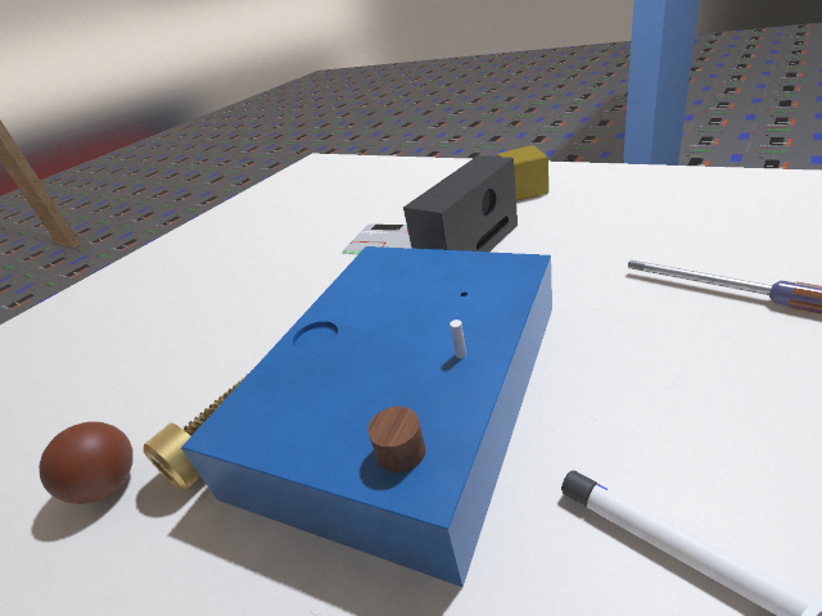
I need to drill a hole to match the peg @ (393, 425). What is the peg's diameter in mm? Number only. 19
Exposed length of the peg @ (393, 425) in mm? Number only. 15
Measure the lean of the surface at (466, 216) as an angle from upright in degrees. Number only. 0
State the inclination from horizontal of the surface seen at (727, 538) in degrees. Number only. 0
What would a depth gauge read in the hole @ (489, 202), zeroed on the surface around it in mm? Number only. 5
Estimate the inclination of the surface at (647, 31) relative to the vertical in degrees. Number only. 0
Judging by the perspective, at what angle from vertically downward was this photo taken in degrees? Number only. 55
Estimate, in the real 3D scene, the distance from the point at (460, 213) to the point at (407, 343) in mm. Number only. 129
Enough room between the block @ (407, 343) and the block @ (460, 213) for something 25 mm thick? No
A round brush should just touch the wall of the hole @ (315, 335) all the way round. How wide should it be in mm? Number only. 25
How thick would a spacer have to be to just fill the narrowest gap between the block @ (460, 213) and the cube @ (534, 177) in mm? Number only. 38
